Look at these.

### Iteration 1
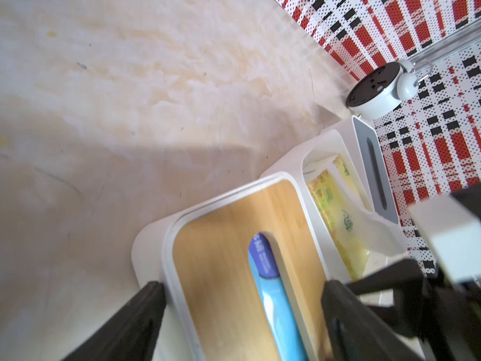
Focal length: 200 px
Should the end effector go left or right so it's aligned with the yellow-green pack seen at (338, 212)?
right

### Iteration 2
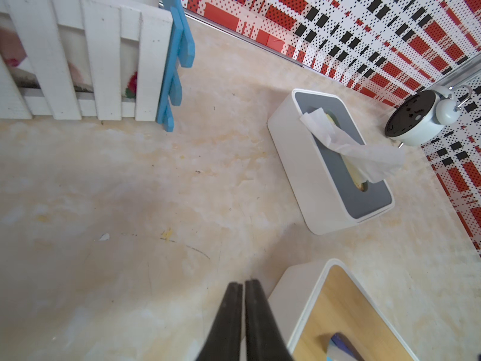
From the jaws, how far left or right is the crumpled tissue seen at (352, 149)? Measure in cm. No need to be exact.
right 13
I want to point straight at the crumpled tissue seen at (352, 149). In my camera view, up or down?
up
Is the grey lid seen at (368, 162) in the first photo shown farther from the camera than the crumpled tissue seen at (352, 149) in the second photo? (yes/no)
Yes
